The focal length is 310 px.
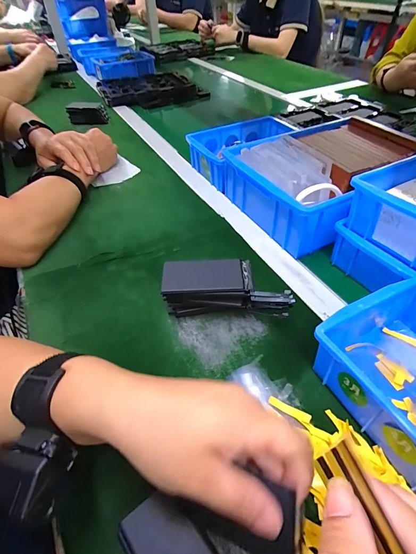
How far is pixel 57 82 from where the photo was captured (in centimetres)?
109.7

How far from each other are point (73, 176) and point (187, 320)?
325 mm

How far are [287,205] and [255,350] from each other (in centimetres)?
18.2

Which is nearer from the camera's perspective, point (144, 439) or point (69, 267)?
point (144, 439)

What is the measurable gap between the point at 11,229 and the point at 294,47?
153.9cm

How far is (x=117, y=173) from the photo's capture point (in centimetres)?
60.9

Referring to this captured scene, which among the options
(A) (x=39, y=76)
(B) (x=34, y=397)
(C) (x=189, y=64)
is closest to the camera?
(B) (x=34, y=397)

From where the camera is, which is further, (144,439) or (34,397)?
(34,397)

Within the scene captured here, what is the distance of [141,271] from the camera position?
40.6cm

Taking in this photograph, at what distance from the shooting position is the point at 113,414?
0.173 m

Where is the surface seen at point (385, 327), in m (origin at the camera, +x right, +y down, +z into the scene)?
(0.186, 0.053, 0.322)

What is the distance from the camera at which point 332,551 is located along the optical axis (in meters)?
0.115

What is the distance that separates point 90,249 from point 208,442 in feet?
1.141

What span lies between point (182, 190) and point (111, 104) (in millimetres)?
563

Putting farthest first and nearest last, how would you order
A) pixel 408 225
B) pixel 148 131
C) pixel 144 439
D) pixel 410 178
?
pixel 148 131, pixel 410 178, pixel 408 225, pixel 144 439

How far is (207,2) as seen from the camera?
84.73 inches

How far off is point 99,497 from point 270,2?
1906mm

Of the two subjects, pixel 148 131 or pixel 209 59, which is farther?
pixel 209 59

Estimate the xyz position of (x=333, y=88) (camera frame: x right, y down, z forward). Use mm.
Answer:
(387, -583, 952)

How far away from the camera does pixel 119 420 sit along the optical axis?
0.171m

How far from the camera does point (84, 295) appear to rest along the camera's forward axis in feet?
1.246

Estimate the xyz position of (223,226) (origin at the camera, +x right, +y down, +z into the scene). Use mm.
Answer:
(24, -79, 480)

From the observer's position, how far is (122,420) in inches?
6.70
